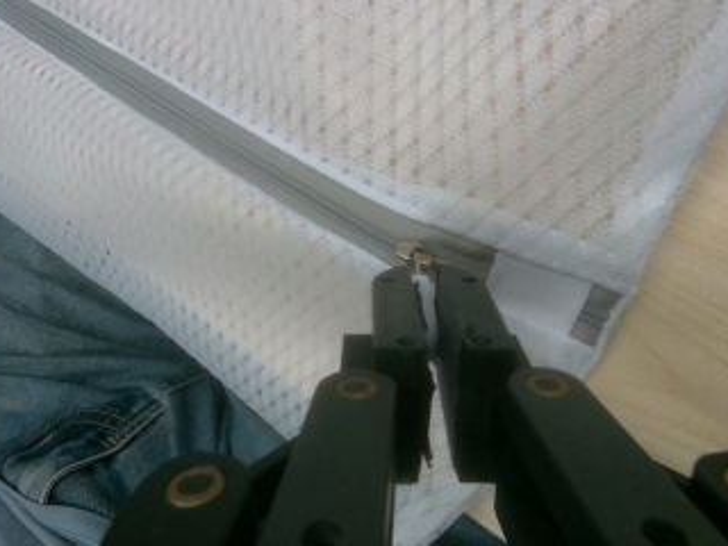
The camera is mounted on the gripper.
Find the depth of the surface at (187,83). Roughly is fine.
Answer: 18 centimetres
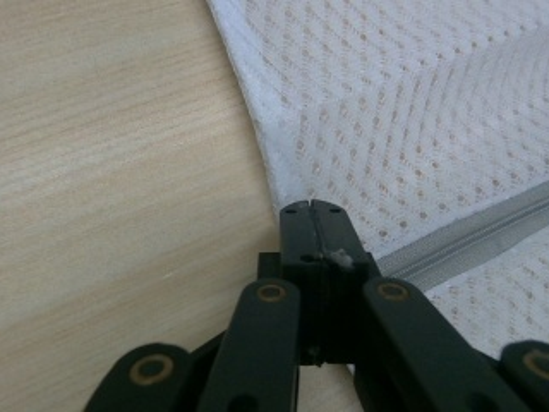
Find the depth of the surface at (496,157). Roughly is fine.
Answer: 13 centimetres
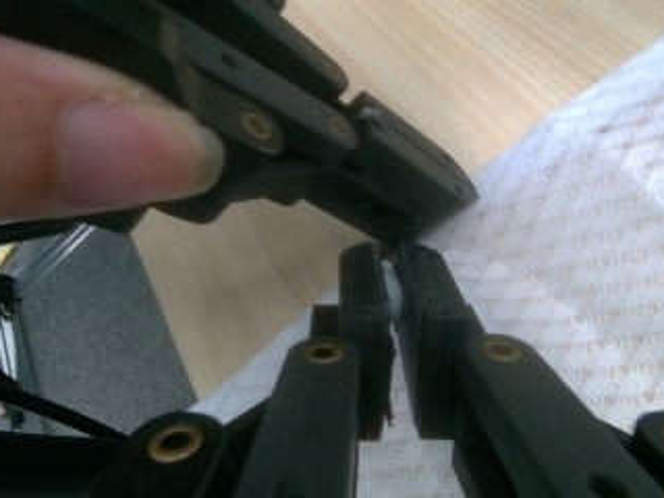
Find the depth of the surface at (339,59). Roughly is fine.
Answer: 16 centimetres
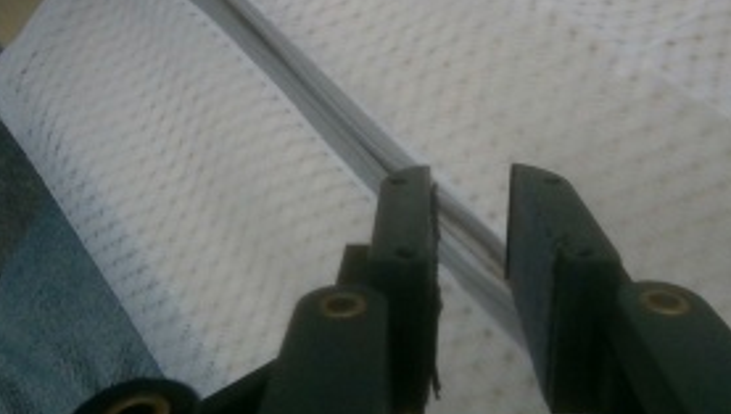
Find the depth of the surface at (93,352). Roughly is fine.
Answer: 24 centimetres
